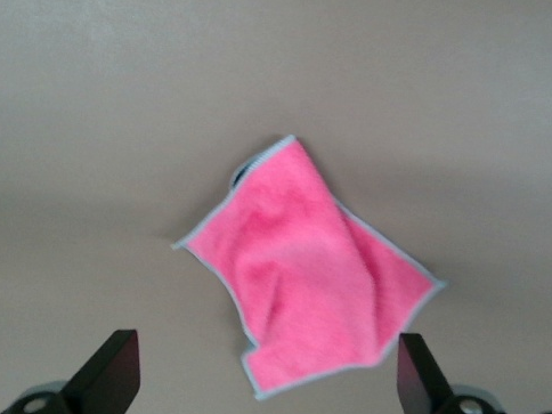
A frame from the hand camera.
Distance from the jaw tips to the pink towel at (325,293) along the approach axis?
24.6 cm
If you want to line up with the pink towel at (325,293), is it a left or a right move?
right
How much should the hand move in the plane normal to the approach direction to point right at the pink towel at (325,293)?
right 3.6 cm, then down 7.5 cm
